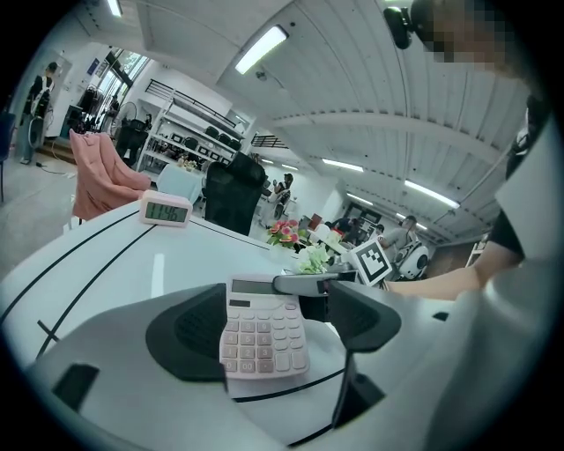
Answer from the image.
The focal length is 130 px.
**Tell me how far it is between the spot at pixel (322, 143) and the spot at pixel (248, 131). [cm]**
199.6 centimetres

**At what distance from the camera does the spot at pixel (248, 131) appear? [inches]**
118.8 inches

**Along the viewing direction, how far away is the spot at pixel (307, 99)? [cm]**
195.5 centimetres

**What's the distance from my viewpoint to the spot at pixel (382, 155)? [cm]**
234.9 centimetres

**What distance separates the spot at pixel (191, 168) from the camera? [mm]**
2035 millimetres

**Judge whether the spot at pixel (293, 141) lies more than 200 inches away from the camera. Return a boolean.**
false

